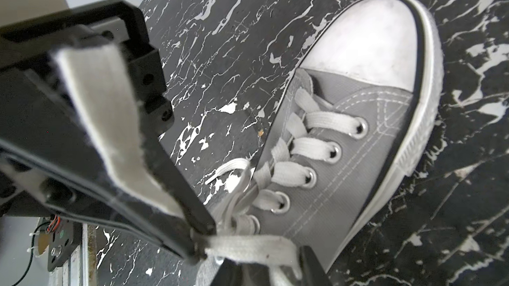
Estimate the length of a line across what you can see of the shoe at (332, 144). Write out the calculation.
True span ≈ 13.7 cm
Edge pixels: (245, 265), (428, 12)
Span in pixels = √((428 − 245)² + (265 − 12)²) = 312 px
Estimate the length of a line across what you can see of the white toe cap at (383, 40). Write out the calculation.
True span ≈ 5.1 cm
Edge pixels: (327, 27), (417, 49)
Span in pixels = √((417 − 327)² + (49 − 27)²) = 93 px
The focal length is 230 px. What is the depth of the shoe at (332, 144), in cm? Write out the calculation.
Distance = focal length × true span / span in pixels = 230 × 13.7 / 312 = 10.1 cm
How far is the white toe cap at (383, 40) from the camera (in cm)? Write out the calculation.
Distance = focal length × true span / span in pixels = 230 × 5.1 / 93 = 12.6 cm
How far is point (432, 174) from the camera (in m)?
0.12
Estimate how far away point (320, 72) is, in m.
0.13
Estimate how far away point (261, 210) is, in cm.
10.8
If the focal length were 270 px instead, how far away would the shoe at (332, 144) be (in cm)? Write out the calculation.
Distance = focal length × true span / span in pixels = 270 × 13.7 / 312 = 11.9 cm
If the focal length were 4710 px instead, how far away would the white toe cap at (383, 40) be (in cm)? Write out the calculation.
Distance = focal length × true span / span in pixels = 4710 × 5.1 / 93 = 258.3 cm
